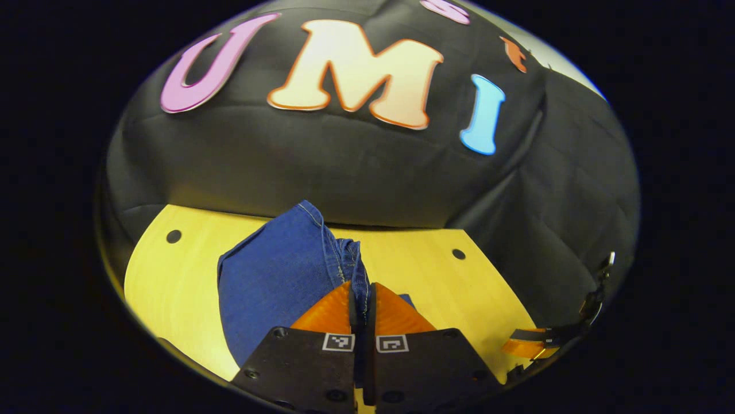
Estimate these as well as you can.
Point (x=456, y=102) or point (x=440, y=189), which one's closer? point (x=456, y=102)
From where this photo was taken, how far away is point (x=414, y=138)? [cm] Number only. 38
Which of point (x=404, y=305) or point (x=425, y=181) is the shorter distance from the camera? point (x=404, y=305)
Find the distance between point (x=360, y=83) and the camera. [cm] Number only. 27
